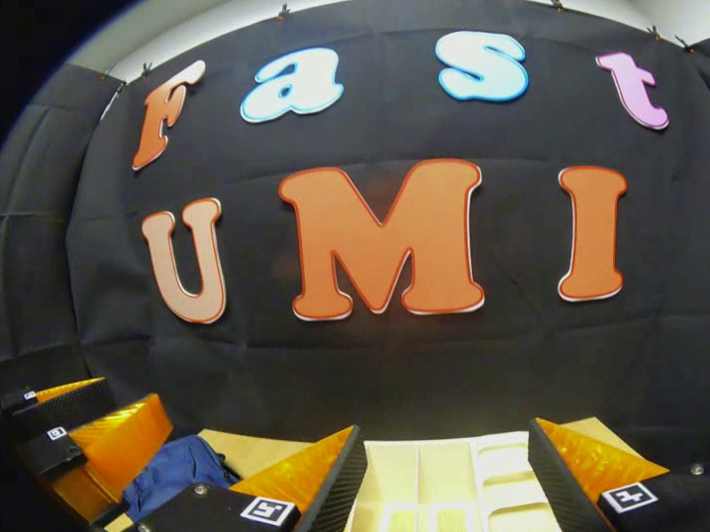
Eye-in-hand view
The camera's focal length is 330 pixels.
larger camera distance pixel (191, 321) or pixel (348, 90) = pixel (191, 321)
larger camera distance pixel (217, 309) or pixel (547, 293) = pixel (217, 309)
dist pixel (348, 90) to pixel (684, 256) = 92.8 centimeters
